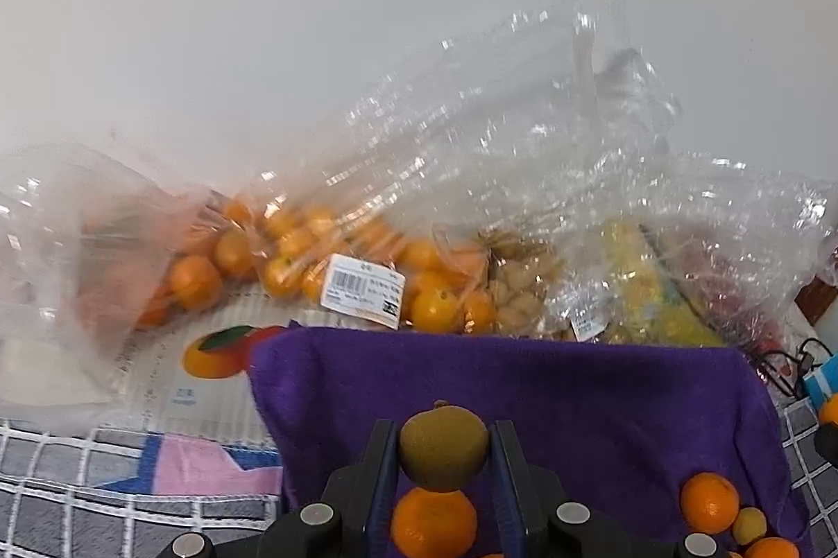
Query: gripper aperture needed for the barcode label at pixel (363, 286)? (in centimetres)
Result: I'd say 3.7 cm.
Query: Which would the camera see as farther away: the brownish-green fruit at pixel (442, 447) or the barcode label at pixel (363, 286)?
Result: My answer is the barcode label.
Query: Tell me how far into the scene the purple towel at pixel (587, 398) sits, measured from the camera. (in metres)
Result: Around 0.271 m.
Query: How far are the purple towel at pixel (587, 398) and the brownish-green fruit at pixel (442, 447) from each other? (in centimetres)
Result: Somewhere around 18.9 cm.
